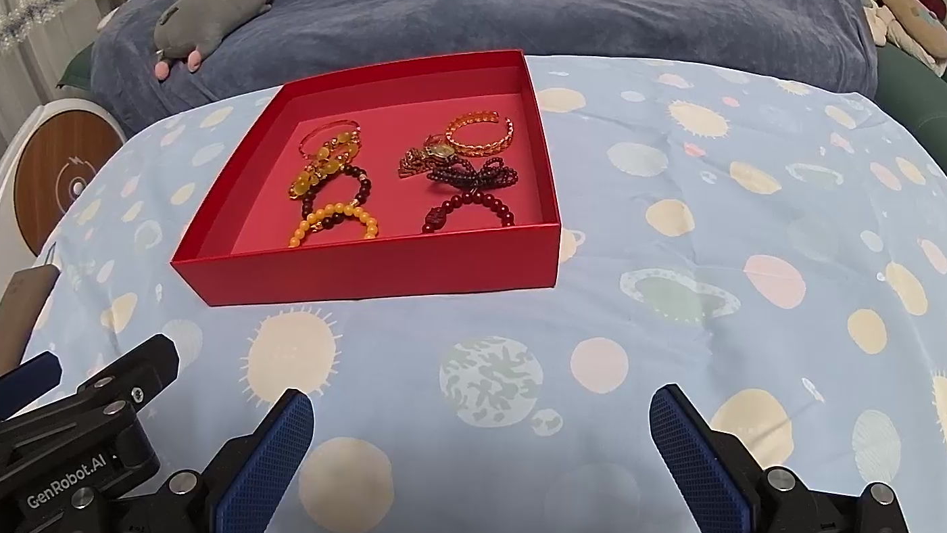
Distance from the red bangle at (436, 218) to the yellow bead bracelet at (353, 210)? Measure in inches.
2.4 in
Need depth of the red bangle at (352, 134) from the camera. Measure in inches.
13.8 in
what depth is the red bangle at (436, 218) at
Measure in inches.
10.7 in
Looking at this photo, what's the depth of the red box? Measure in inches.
11.1 in
